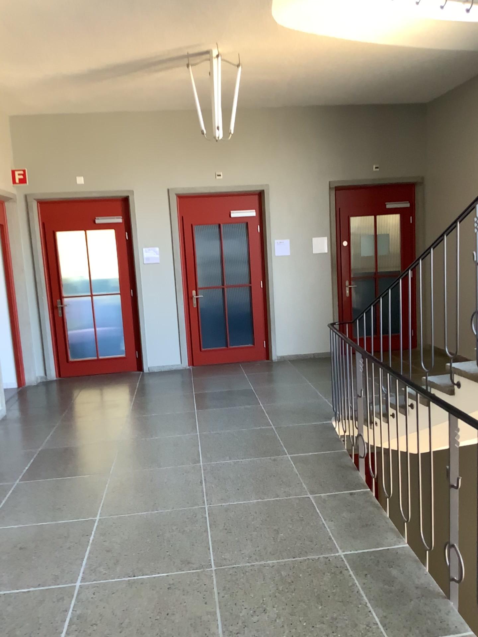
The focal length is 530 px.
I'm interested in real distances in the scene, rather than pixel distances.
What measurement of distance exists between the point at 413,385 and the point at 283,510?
3.64 feet

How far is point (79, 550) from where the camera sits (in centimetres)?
296

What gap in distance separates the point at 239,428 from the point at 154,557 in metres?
2.05

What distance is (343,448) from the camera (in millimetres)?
4164

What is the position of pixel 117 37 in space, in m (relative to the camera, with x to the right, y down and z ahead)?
(-1.00, -2.27, 4.38)

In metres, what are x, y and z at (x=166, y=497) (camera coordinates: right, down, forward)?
(-0.47, 1.24, 3.52)

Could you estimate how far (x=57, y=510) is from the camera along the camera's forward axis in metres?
3.42

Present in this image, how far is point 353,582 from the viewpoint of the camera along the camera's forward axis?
256 cm

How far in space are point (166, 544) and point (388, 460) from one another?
1369 millimetres

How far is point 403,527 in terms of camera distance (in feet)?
9.37

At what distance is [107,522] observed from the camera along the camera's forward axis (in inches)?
127

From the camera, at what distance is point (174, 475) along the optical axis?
3863mm

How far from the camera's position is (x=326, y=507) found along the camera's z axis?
329cm

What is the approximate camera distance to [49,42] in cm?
439

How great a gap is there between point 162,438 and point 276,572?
2.17 metres

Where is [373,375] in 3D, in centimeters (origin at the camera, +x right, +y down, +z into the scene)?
(95, 45, 371)
